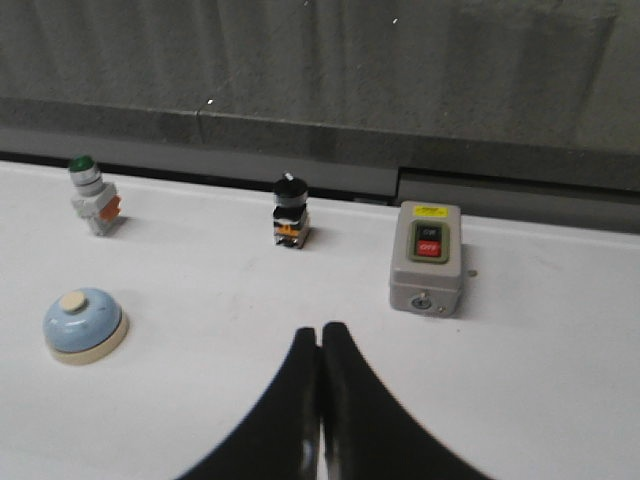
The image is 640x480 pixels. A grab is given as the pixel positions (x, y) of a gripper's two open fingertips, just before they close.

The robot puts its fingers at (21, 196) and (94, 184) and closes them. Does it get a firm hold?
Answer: No

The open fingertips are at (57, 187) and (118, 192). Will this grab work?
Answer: Yes

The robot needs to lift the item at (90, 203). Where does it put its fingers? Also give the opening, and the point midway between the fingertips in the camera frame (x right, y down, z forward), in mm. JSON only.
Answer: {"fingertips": [[55, 186], [123, 190]], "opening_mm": 72, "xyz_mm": [-231, -40, 502]}

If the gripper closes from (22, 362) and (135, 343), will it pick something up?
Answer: No

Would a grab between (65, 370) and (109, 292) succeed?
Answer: Yes

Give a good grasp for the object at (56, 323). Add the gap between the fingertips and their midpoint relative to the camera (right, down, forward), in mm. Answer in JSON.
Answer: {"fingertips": [[33, 354], [136, 306]], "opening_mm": 83, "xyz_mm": [-190, 84, 412]}

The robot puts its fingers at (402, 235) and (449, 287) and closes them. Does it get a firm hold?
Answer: No

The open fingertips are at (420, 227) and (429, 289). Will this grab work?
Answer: No

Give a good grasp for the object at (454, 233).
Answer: [[381, 254], [468, 265]]

